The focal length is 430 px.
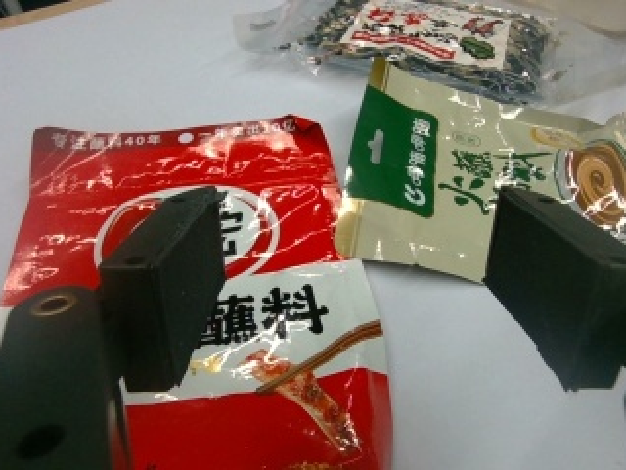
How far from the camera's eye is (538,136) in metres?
0.25

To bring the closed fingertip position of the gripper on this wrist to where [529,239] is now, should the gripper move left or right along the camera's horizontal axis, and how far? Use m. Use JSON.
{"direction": "right", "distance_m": 0.038}

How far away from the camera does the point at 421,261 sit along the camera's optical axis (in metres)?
0.20

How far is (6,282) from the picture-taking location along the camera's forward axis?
0.19 meters

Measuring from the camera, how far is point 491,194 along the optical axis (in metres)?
0.23

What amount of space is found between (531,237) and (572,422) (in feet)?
0.36

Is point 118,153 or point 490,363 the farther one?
point 118,153

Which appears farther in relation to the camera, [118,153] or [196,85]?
[196,85]

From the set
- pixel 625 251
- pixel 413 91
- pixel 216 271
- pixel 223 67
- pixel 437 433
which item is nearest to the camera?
pixel 625 251

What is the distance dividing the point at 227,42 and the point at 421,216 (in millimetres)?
233

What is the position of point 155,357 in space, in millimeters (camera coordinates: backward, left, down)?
(-80, 29, 23)

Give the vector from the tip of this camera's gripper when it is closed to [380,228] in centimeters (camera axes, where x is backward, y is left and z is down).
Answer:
(-9.6, -2.3, 0.1)

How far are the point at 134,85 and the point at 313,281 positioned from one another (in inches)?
8.26

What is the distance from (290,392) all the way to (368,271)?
0.237 ft

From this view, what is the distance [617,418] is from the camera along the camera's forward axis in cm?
15.7

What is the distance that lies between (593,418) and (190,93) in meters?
0.29

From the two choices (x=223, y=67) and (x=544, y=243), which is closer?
(x=544, y=243)

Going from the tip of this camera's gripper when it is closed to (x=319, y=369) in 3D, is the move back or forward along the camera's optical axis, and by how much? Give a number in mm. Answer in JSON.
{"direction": "forward", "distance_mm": 50}

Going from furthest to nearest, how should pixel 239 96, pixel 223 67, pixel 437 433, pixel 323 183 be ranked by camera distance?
pixel 223 67, pixel 239 96, pixel 323 183, pixel 437 433

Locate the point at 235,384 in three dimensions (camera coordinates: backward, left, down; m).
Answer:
(-0.153, 0.027, 0.053)

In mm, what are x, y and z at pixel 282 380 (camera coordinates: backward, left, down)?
(-154, 11, 53)

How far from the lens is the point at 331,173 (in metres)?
0.23

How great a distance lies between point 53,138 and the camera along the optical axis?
0.23m

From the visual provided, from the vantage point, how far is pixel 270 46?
312 millimetres

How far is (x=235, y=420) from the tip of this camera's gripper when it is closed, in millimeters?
82

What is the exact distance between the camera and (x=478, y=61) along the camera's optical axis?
11.59 inches

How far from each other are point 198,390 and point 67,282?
0.09 m
